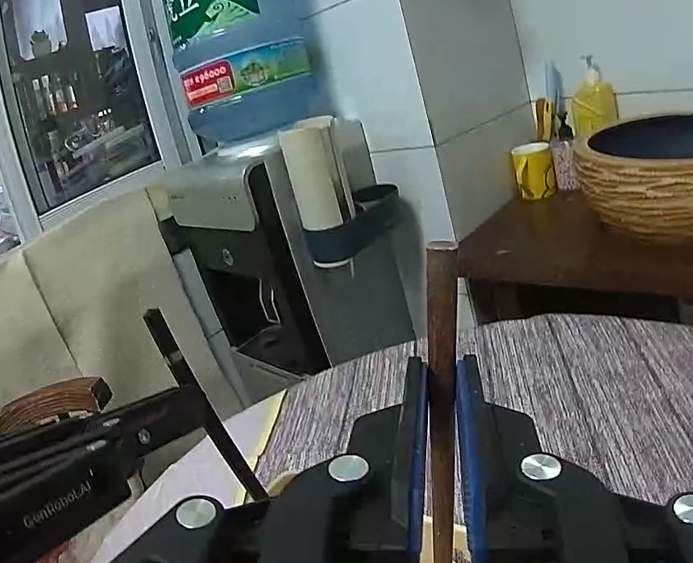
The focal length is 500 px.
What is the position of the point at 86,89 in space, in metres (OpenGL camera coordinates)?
(-0.591, 0.398, -0.928)

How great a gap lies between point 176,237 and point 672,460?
0.976m

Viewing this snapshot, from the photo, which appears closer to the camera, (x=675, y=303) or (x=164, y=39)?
(x=675, y=303)

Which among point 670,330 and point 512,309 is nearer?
point 670,330

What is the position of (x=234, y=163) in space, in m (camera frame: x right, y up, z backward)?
(-0.194, 0.196, -0.815)

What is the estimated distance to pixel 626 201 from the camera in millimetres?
613

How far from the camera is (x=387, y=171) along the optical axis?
93.2 centimetres

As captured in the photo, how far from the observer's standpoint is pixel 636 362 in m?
0.445

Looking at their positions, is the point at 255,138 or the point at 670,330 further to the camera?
the point at 255,138

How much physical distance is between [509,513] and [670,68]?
1.056 m

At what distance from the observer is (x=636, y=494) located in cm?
31.4

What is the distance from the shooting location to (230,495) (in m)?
0.458

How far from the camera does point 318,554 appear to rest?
0.209 ft

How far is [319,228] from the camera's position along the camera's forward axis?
0.797 m

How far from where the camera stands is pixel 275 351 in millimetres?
1049

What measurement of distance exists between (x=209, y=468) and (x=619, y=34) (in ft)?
3.477

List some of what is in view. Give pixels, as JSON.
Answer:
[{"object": "brown wooden chopstick", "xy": [441, 304]}, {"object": "black chopstick", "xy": [230, 452]}]

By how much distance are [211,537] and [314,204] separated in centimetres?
73.0
